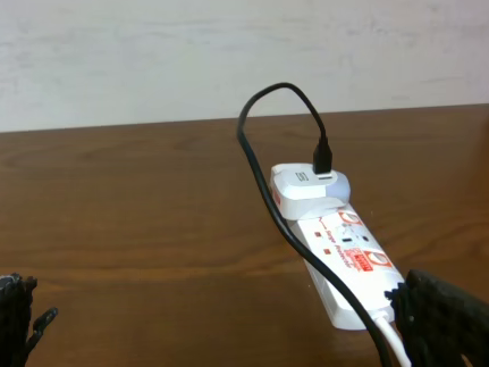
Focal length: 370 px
How far are you from the white adapter located at (312,194)? Measure from the fingertips. No need to be exact.
Answer: 0.26 metres
